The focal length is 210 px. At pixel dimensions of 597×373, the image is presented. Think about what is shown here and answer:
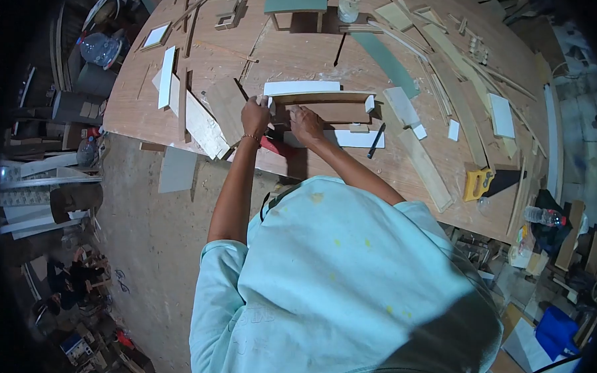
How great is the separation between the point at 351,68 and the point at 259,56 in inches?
10.90

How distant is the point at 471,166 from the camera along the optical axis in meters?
0.468

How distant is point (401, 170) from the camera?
496 mm

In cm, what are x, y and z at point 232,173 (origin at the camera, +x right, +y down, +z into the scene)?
(-11.7, -2.4, 35.0)

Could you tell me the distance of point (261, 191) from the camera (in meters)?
1.285

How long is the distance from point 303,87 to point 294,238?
1.320 feet

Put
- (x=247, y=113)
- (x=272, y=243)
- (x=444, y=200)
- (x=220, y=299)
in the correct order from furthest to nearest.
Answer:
(x=444, y=200), (x=247, y=113), (x=272, y=243), (x=220, y=299)

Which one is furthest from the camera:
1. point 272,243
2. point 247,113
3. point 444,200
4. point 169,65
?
point 169,65

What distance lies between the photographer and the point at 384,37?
474mm

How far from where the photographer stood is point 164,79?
1.760 ft

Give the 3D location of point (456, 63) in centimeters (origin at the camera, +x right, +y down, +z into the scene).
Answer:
(51.2, -42.2, 43.4)

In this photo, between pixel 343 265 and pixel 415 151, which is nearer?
pixel 343 265

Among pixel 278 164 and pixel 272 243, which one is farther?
pixel 278 164

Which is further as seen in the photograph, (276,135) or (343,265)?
(276,135)

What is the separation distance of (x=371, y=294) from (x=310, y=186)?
21.0 centimetres

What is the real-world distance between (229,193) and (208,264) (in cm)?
12.6

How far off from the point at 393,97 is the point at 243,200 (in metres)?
0.436

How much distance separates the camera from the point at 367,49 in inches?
19.07

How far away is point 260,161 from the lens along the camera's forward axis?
1.770 feet

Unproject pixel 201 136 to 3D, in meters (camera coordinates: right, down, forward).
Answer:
(-0.285, -0.146, 0.538)

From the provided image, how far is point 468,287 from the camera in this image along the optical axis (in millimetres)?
135

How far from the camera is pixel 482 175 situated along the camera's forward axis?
1.467ft

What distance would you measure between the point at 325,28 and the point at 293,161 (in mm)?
441
